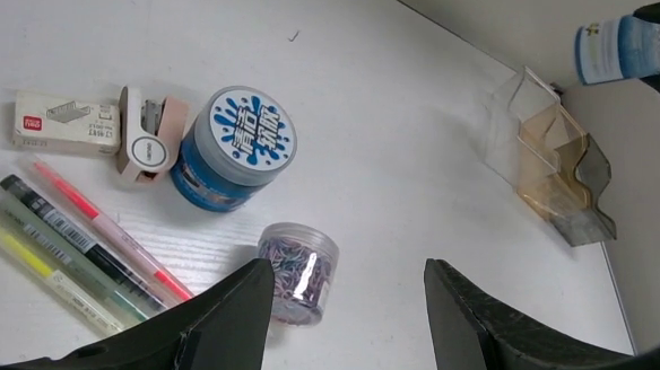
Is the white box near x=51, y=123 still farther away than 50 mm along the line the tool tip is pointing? yes
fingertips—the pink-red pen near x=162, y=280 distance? about 18 cm
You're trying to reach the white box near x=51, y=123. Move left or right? left
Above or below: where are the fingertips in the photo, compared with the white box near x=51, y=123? below
